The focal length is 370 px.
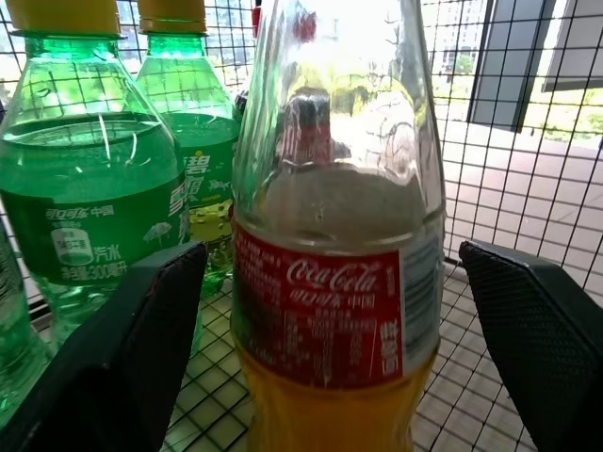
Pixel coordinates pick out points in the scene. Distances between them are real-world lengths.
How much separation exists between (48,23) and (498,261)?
0.135m

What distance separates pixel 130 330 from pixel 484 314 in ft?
0.252

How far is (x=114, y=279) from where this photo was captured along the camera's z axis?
0.418 ft

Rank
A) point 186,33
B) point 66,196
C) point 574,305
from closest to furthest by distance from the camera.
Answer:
point 574,305 < point 66,196 < point 186,33

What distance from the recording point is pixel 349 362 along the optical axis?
7.6cm

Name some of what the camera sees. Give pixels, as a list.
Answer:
- glass bottle (335,282)

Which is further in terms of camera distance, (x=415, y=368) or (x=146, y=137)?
(x=146, y=137)

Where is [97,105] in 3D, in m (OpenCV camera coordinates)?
(-0.065, -0.039, 0.118)

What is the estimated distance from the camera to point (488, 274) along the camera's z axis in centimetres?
8.7

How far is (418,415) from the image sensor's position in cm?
16.3

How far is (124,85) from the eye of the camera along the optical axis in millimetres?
125

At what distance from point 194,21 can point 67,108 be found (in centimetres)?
7.6

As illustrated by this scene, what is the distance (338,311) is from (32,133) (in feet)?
0.351

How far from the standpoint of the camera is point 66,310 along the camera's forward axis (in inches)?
5.29

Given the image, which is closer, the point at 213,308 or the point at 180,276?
the point at 180,276

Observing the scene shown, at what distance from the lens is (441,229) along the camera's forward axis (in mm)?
78

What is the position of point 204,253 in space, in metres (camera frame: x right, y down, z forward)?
(-0.025, 0.007, 0.097)

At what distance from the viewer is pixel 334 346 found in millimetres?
76
